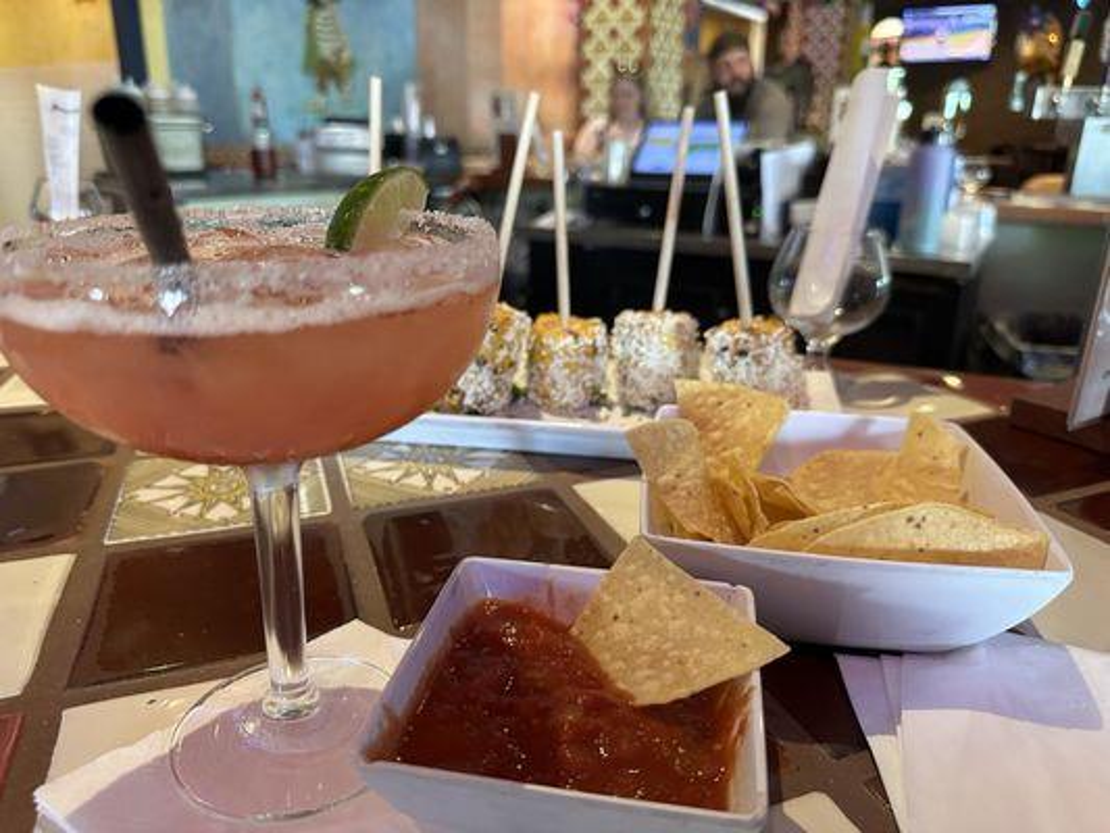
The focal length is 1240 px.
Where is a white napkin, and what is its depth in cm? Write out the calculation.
Position in the image: (846, 196)
Edges: (809, 317), (884, 69)
Size in pixels = √((884 - 809)² + (317 - 69)²) = 259 px
Actual size ≈ 14.9 cm
Depth = focal length · actual size / size in pixels = 1240 · 14.9 / 259 = 71.3 cm
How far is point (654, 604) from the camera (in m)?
0.394
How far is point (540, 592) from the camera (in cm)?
41.3
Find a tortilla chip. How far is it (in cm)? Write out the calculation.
Position in the image: (938, 538)
Edges: (815, 540), (1046, 544)
Size in pixels = √((1046 - 815)² + (544 - 540)²) = 231 px
Actual size ≈ 7.7 cm
Depth = focal length · actual size / size in pixels = 1240 · 7.7 / 231 = 41.3 cm
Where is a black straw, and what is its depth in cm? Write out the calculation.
Position in the image: (140, 175)
Edges: (109, 92), (175, 263)
Size in pixels = √((175 - 109)² + (263 - 92)²) = 183 px
Actual size ≈ 4.4 cm
Depth = focal length · actual size / size in pixels = 1240 · 4.4 / 183 = 29.8 cm
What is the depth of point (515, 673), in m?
0.385
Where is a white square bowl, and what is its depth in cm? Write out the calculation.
Position in the image: (873, 582)
Edges: (640, 527), (1065, 586)
Size in pixels = √((1065 - 640)² + (586 - 527)²) = 429 px
Actual size ≈ 14.2 cm
Depth = focal length · actual size / size in pixels = 1240 · 14.2 / 429 = 41.0 cm
